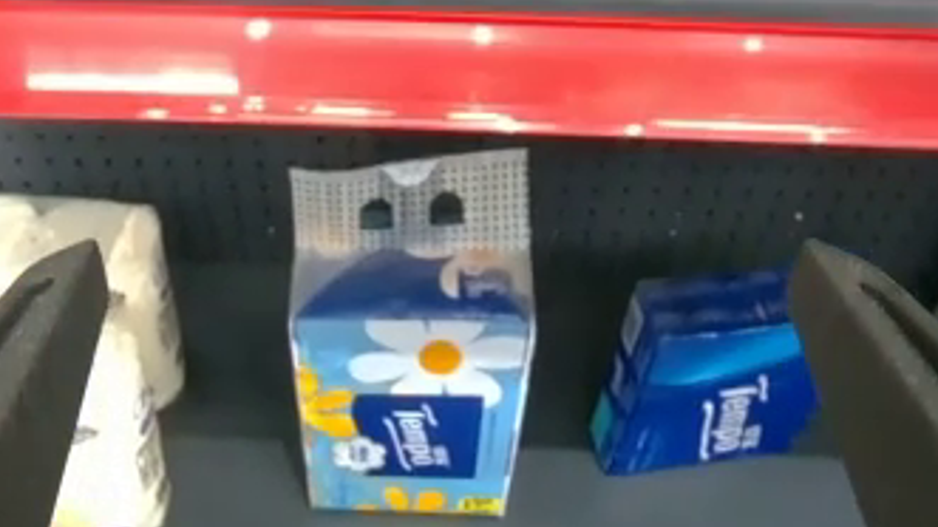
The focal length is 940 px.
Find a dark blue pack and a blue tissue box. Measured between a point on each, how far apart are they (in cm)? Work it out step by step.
Dark blue pack: at (712, 375), depth ≈ 58.3 cm
Blue tissue box: at (412, 375), depth ≈ 53.1 cm
Gap in the image plane ≈ 18.8 cm
Depth gap = 58.3 − 53.1 = 5.2 cm
Total distance = √(gap in the image plane² + depth gap²) = √(18.8² + 5.2²) = 19.5 cm
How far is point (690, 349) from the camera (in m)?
0.562
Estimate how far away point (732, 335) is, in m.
0.559
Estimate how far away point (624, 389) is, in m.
0.610
